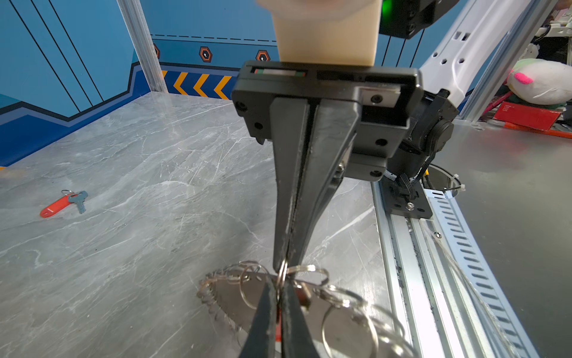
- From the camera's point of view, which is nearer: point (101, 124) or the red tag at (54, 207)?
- The red tag at (54, 207).
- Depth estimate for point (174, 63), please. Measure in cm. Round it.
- Approximately 70 centimeters.
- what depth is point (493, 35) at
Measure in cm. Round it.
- Approximately 25 centimeters.
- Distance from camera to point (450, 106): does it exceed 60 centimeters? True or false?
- False.
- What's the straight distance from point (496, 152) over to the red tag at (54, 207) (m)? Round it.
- Approximately 0.87 meters.
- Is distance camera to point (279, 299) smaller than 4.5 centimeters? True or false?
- False.
